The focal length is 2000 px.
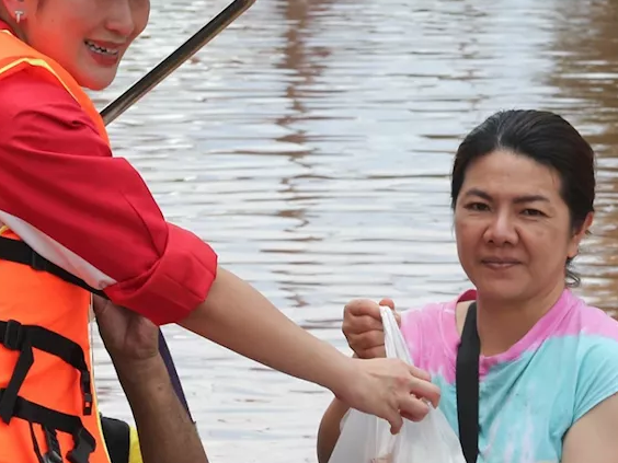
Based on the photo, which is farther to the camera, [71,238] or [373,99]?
[373,99]

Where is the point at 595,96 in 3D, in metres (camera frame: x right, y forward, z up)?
(2.09, 14.78, 0.99)

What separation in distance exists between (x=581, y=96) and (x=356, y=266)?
19.0ft

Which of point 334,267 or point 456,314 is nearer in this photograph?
point 456,314

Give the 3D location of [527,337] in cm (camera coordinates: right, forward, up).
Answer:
(38, 349, -18)

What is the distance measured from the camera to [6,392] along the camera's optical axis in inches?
114

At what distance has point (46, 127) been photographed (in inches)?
113

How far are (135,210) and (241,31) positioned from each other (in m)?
16.7

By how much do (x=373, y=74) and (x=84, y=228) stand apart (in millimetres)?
13312

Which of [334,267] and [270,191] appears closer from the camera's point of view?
[334,267]

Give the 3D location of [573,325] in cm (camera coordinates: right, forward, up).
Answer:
(46, 351, -16)

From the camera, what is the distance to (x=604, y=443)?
3352 millimetres

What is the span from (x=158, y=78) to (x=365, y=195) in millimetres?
6108

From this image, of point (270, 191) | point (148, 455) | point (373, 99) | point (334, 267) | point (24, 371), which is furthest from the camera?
point (373, 99)

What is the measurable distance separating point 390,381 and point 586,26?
16149 mm

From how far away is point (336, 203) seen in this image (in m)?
11.0

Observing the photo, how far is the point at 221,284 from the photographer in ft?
9.98

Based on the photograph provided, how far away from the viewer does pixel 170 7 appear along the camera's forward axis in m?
20.3

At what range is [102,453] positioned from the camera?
3080 mm

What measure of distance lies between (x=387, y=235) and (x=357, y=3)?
458 inches

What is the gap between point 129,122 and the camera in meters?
13.6

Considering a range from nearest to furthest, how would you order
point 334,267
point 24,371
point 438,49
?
1. point 24,371
2. point 334,267
3. point 438,49

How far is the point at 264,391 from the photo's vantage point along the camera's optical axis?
7.52 m
